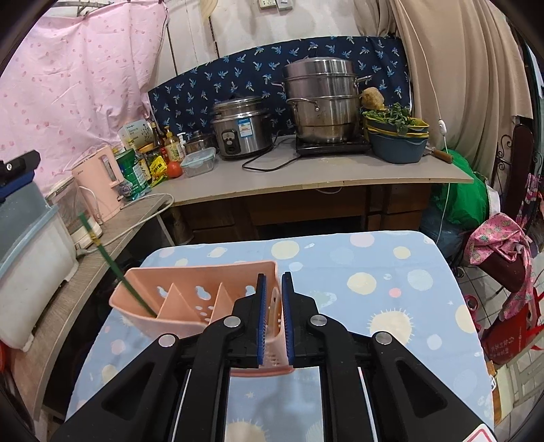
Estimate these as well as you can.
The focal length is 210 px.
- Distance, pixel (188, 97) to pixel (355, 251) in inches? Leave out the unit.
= 45.5
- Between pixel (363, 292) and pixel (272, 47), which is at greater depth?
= pixel (272, 47)
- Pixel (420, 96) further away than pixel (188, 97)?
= nope
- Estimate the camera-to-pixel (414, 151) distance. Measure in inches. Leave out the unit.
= 21.5
